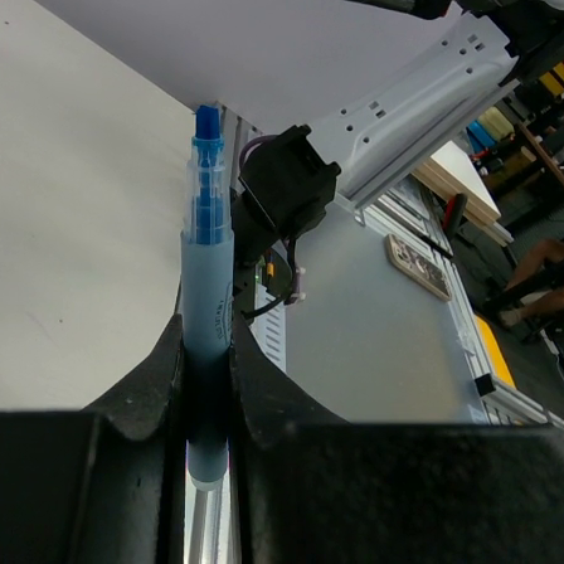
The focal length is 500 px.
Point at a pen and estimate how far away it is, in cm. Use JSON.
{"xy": [207, 237], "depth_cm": 10.0}
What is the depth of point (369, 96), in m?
0.443
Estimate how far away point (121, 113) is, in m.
0.589
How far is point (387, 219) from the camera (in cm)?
91.0
